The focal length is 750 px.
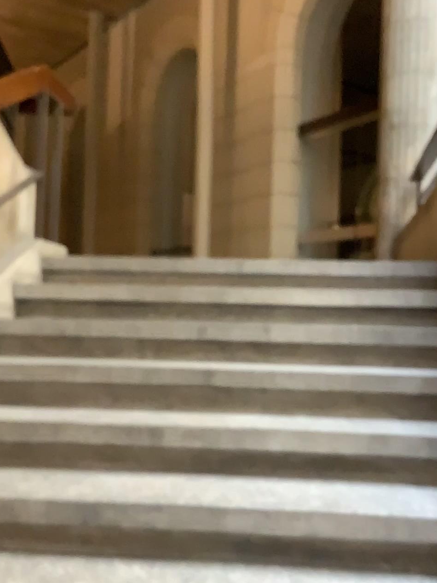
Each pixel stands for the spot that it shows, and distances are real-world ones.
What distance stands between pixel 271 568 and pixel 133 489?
0.42 meters

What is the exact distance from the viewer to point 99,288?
348 cm

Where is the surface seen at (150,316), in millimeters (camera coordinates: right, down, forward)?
(-280, 105, 3124)

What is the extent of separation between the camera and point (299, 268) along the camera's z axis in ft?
11.8

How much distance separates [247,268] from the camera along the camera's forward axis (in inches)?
144

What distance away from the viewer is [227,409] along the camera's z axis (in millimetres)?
2414

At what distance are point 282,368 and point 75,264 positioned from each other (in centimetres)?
161

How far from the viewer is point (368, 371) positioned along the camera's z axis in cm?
254

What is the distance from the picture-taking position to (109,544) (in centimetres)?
195

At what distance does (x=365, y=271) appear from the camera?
3515 mm

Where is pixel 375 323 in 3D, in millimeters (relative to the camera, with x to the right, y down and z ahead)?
(624, 128, 2962)

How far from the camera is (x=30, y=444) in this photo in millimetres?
2320

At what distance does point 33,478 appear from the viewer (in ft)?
6.65

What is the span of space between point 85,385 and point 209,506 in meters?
0.88

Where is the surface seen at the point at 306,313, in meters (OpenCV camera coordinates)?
(0.36, 0.09, 3.09)
